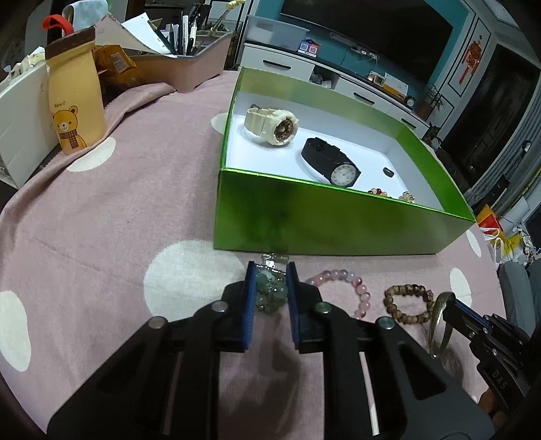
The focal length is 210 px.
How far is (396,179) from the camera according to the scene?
0.282 m

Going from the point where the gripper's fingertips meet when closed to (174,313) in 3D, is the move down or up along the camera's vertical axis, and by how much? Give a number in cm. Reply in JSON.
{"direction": "down", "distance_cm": 2.6}

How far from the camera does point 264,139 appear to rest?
23.8 cm

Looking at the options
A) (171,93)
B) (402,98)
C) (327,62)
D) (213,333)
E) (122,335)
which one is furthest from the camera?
(402,98)

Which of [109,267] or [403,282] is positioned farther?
[403,282]

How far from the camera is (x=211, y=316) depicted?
0.230 feet

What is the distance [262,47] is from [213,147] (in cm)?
162.3

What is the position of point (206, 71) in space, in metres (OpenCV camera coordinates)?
(-0.119, -0.266, 0.309)

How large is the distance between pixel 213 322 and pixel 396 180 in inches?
12.49

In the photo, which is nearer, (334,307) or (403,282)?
(334,307)

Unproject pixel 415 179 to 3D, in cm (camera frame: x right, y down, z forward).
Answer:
(22.1, -5.4, 25.7)

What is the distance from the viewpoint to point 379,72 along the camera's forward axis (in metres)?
1.529

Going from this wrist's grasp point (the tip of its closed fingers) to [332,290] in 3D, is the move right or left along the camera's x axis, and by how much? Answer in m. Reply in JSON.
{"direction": "right", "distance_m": 0.047}

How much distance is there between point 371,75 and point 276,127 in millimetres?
2126

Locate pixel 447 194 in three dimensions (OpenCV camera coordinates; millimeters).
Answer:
(232, -27, 199)

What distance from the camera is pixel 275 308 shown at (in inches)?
5.01

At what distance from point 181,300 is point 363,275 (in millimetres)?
144

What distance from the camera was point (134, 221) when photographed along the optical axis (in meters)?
0.135

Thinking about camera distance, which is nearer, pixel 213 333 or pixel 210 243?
pixel 213 333

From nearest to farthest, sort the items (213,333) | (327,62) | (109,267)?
1. (213,333)
2. (109,267)
3. (327,62)

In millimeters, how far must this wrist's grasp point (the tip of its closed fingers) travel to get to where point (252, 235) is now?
25

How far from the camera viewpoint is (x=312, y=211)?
11.3cm

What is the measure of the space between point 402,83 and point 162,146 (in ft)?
7.948

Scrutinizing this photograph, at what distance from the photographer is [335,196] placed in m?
0.104

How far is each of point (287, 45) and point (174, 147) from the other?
170.3 centimetres

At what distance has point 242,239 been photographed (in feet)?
0.435

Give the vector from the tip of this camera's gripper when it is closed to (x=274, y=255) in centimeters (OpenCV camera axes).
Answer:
(0.3, -0.5, 1.8)
